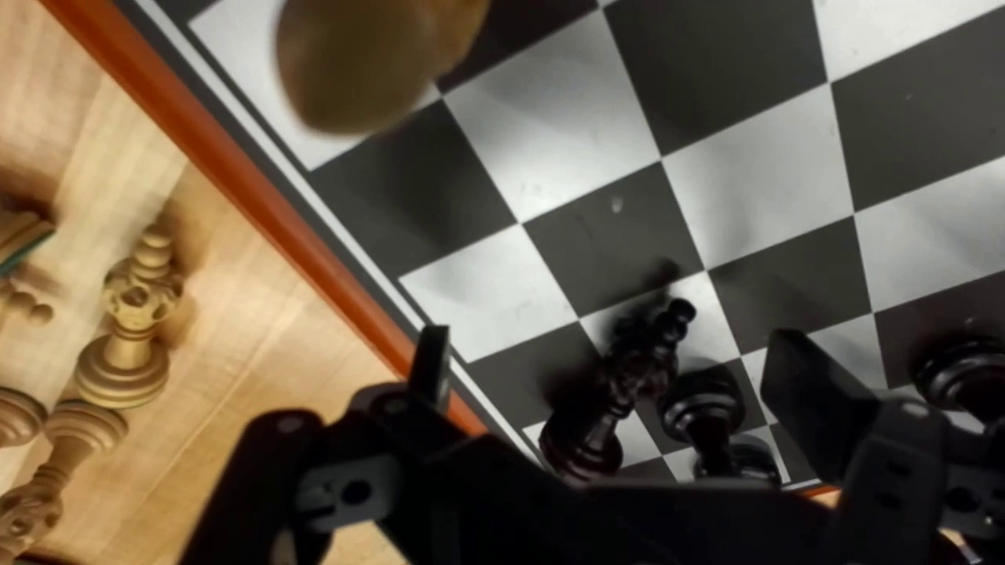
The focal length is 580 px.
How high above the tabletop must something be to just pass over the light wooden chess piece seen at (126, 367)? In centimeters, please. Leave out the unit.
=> 2.6
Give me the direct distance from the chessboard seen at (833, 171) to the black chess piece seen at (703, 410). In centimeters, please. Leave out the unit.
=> 8.1
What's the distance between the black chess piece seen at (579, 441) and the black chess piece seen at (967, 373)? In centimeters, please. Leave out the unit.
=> 11.6
